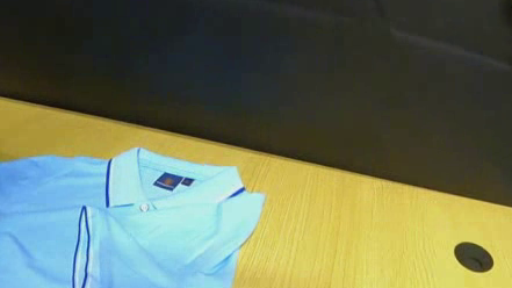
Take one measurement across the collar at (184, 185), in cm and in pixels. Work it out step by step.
Real span ~ 16.7 cm
Endpoints: (106, 175), (239, 192)
Span in pixels = sqrt((239 - 106)**2 + (192 - 175)**2) = 134 px
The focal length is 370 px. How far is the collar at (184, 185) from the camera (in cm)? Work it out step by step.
Distance from the camera = focal length * real span / span in pixels = 370 * 16.7 / 134 = 46.1 cm
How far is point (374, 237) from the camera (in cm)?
36.5
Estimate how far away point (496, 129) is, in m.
0.383
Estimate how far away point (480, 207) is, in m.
0.438
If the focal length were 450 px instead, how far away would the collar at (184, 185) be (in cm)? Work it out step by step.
Distance from the camera = focal length * real span / span in pixels = 450 * 16.7 / 134 = 56.1 cm
